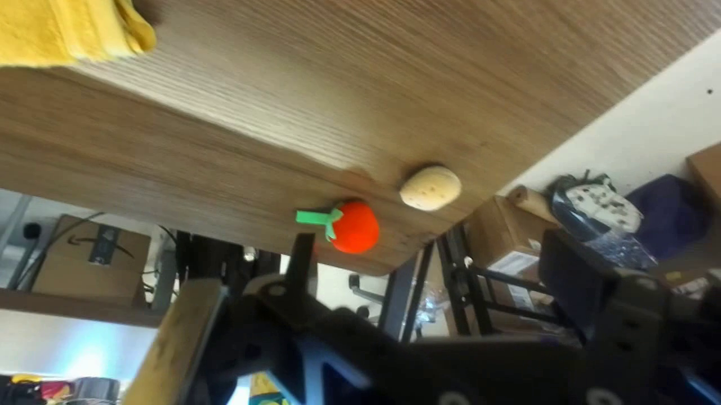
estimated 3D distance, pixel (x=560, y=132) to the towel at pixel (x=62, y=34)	375 millimetres
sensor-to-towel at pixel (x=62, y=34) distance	255 millimetres
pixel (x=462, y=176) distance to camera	395 millimetres
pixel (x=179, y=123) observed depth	324 millimetres
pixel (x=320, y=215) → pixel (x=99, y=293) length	1279 millimetres
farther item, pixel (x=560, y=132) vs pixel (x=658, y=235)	pixel (x=658, y=235)
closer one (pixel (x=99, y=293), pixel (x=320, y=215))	pixel (x=320, y=215)
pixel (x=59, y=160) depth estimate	346 millimetres
